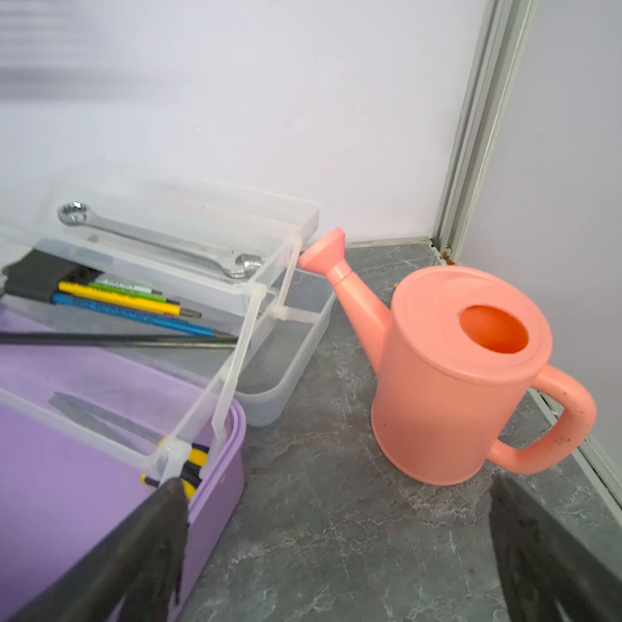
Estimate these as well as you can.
What side-to-side motion aligns the claw with the watering can at (456, 376)? 65 mm to the right or so.
What distance is the watering can at (456, 376) from the camera at? The camera is 190 mm from the watering can at (456, 376).
